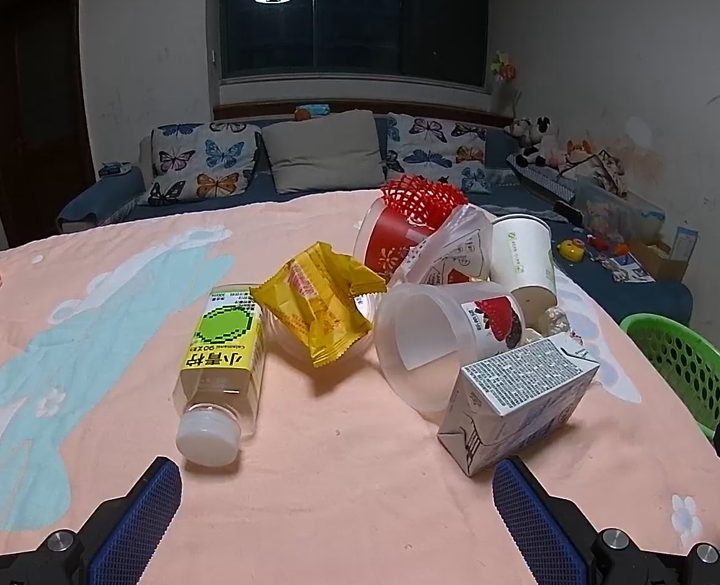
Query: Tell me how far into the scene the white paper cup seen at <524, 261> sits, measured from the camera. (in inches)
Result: around 12.3 inches
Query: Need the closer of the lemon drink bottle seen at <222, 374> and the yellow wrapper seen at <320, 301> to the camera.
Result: the lemon drink bottle
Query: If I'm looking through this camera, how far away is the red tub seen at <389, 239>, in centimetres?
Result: around 40.7 centimetres
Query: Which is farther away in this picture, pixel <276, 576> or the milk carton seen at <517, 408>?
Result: the milk carton seen at <517, 408>
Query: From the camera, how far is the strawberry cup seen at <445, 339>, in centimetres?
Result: around 26.1 centimetres
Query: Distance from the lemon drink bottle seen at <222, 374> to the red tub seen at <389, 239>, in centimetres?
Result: around 23.0 centimetres
